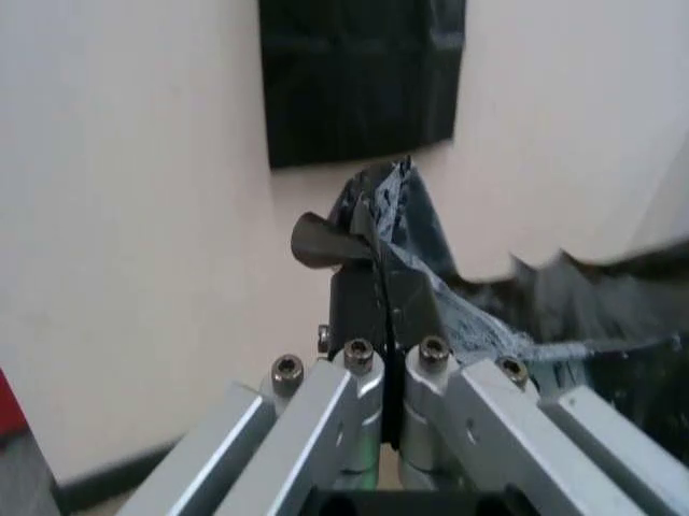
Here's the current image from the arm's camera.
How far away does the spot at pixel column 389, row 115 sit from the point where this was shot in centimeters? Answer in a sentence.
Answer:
Its depth is about 48.9 centimeters.
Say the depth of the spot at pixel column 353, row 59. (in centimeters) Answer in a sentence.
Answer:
The spot at pixel column 353, row 59 sits about 44.1 centimeters away.
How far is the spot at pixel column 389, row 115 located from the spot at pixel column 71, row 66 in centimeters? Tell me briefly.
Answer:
Approximately 38.2 centimeters.
